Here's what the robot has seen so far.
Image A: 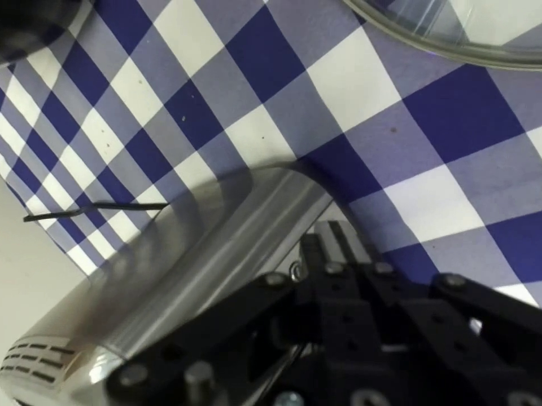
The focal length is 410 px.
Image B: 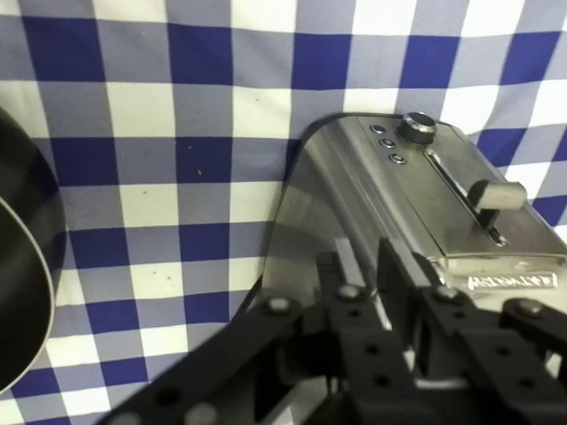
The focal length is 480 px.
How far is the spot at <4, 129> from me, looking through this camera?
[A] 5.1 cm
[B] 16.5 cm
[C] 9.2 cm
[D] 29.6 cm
D

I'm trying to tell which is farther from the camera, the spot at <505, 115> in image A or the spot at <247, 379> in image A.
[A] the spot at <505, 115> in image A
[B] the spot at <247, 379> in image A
A

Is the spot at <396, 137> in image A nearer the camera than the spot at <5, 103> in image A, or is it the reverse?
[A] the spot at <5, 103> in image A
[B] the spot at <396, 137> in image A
B

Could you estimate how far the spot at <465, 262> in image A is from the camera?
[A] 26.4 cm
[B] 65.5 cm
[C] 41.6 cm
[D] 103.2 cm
A

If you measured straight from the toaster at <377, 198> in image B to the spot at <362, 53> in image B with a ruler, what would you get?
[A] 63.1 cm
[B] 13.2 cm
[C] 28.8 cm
B

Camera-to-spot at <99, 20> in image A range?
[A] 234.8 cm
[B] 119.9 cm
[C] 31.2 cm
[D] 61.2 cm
C

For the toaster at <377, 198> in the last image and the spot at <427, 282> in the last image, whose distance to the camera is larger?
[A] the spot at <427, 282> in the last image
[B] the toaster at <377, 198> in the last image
B

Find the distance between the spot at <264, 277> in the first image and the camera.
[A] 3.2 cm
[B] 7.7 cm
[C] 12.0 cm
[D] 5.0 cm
C

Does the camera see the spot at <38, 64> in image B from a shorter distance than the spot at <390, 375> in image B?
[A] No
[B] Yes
A

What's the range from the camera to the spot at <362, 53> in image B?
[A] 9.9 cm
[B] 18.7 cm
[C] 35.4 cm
C

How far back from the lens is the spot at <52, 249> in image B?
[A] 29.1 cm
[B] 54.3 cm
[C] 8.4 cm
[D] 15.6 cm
A

